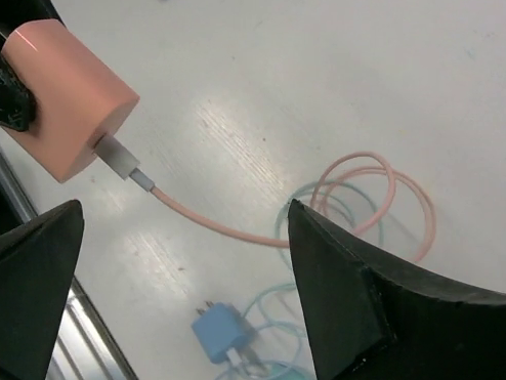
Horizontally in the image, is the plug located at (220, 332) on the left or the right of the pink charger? right
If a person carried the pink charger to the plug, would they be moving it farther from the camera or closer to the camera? farther
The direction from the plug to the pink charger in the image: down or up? up
